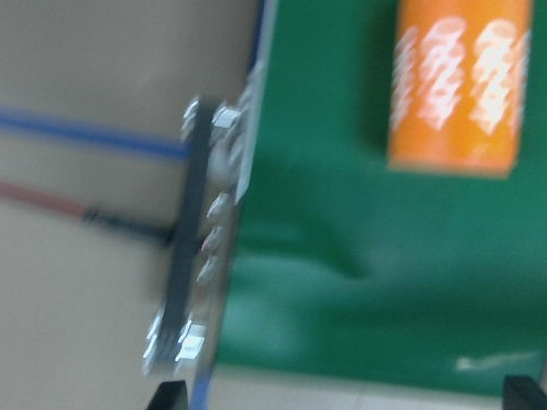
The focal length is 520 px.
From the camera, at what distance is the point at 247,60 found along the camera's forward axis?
0.28 m

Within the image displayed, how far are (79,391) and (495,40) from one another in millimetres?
265

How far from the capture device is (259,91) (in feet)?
0.68

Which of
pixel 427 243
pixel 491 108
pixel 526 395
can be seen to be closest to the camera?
pixel 526 395

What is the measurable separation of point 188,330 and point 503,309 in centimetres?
13.9

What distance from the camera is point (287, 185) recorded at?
21.3 centimetres

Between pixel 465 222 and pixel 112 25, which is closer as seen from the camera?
pixel 465 222

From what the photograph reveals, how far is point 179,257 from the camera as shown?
0.22 metres

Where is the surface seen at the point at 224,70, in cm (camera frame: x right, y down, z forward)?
(-2.6, -7.1, 27.6)

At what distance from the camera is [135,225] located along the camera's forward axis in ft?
0.90

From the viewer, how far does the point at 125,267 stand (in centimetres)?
27.8

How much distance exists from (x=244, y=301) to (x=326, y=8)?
12.5 cm

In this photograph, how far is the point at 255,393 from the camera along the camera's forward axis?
0.29 metres

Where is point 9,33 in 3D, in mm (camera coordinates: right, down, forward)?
(-131, -85, 263)

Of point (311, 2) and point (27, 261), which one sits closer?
point (311, 2)

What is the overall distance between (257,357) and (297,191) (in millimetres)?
72

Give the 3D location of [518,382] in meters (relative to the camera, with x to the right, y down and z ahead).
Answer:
(0.065, 0.048, 0.134)

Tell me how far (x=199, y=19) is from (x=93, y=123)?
7.7 centimetres

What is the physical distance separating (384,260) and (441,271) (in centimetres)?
2.7

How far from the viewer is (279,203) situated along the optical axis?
0.21 m

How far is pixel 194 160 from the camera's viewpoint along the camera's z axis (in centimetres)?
23.1

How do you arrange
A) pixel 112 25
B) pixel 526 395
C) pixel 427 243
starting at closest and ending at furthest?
pixel 526 395
pixel 427 243
pixel 112 25
